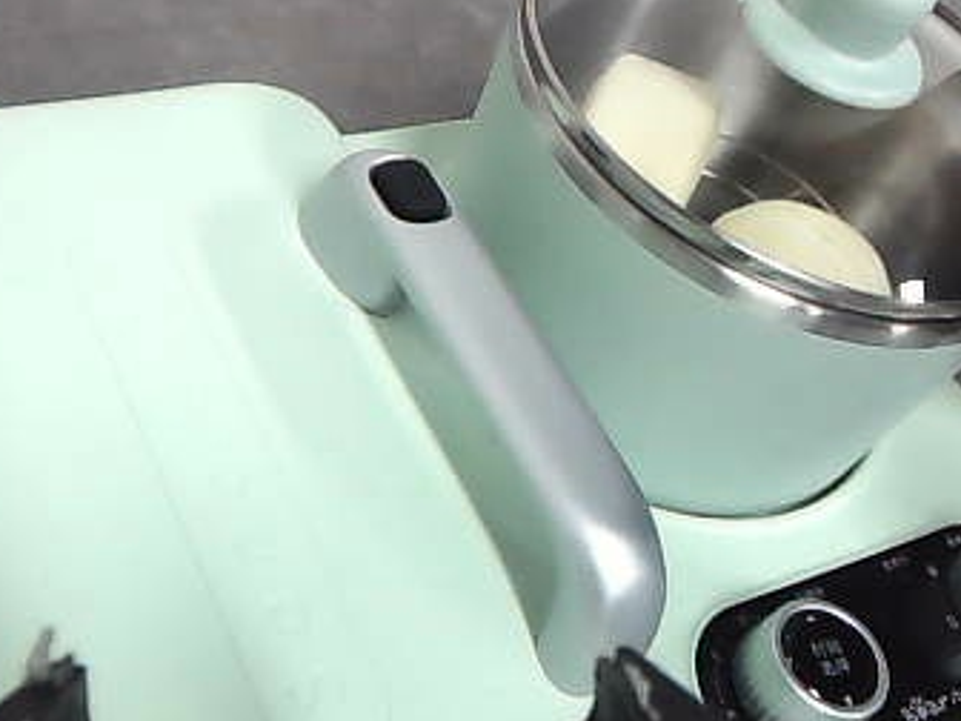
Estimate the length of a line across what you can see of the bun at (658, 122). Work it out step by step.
Real size ~ 3.5 cm
Edge pixels: (600, 84), (704, 153)
Size in the image = sqrt((704 - 600)**2 + (153 - 84)**2) = 125 px
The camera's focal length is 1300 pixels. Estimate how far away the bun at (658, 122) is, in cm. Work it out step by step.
Distance from the camera = focal length * real size / size in the image = 1300 * 3.5 / 125 = 36.4 cm
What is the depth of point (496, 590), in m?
0.290
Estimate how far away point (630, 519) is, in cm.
27.0
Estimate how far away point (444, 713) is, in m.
0.272
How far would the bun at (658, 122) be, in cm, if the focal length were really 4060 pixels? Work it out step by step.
Distance from the camera = focal length * real size / size in the image = 4060 * 3.5 / 125 = 113.7 cm
